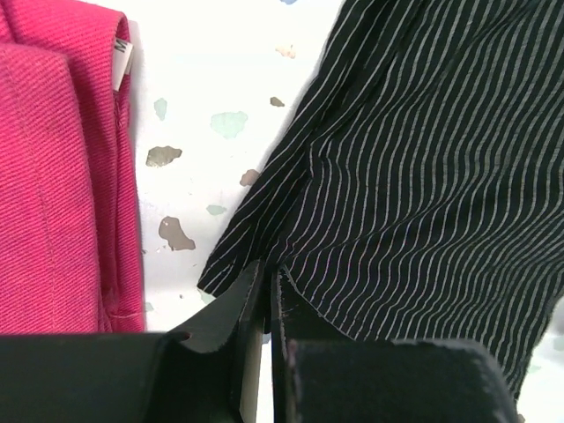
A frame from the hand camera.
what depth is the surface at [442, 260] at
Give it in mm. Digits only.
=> 179
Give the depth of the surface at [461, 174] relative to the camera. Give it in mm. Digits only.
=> 164
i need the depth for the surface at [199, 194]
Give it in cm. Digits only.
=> 15
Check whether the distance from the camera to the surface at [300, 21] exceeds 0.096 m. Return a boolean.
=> true
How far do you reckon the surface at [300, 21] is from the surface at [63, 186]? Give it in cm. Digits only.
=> 11
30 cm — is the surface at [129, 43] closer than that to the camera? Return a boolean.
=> true
